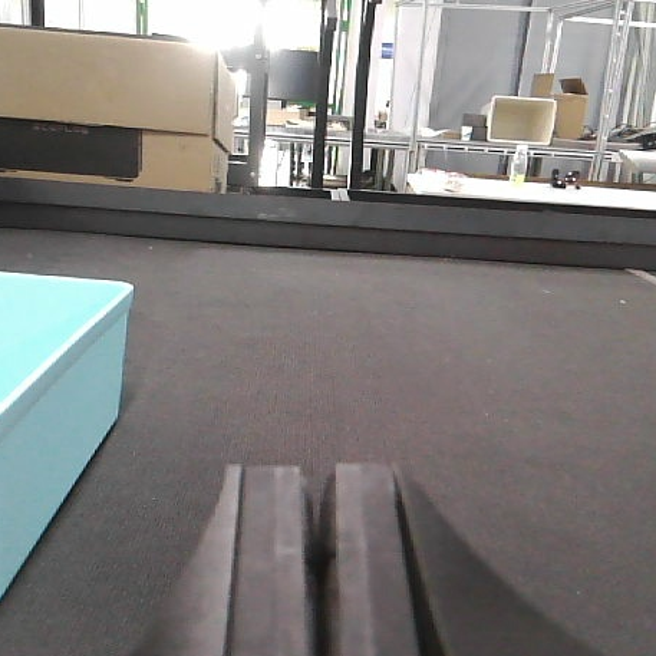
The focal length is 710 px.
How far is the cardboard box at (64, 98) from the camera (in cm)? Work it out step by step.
Actual size ≈ 20.7 cm
Opposite edges: (58, 178), (70, 31)
Size in the image = sqrt((70 - 58)^2 + (178 - 31)^2) = 147 px
Depth = focal length * actual size / size in the image = 710 * 20.7 / 147 = 100.0 cm
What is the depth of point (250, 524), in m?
0.097
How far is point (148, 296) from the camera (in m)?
0.823
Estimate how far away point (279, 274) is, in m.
0.960
